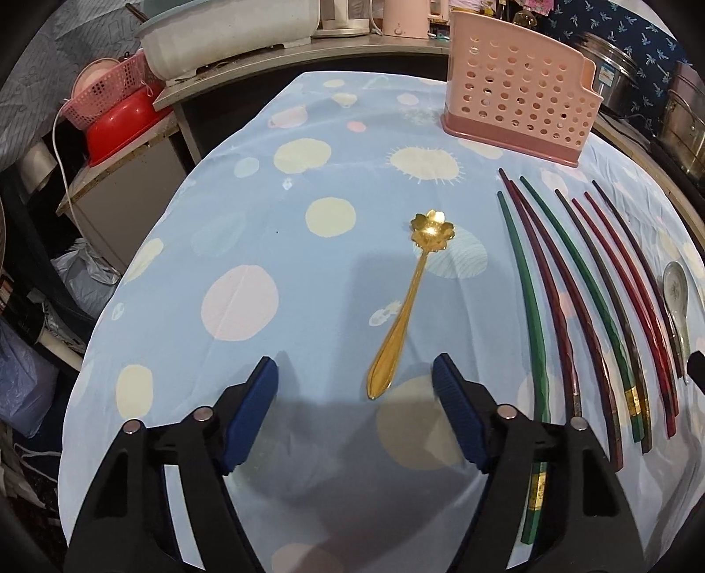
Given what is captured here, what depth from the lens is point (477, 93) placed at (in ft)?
0.67

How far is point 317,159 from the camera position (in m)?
0.21

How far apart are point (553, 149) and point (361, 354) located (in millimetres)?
314

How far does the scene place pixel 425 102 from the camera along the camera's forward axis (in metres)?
0.29

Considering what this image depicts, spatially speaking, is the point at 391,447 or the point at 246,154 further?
the point at 246,154

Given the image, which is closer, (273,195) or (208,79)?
(273,195)

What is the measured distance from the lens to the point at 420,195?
18.8 centimetres

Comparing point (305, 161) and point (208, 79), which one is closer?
point (305, 161)

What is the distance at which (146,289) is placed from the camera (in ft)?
0.48

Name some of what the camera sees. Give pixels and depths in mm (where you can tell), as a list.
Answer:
- pink perforated utensil holder (515, 88): 181 mm
- gold flower-bowl spoon (407, 303): 141 mm
- white tub (229, 31)

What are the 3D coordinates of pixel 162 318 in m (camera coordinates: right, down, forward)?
(-0.115, 0.019, 0.134)

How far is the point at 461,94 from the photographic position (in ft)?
0.69

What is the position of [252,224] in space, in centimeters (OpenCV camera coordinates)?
(-6.9, -4.3, 17.5)

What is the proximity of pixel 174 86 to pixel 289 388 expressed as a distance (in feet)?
1.94

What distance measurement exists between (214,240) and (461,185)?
0.626ft

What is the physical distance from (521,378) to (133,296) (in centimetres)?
24.4

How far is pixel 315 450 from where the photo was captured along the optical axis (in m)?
0.10

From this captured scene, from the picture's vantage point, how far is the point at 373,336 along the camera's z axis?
0.13m
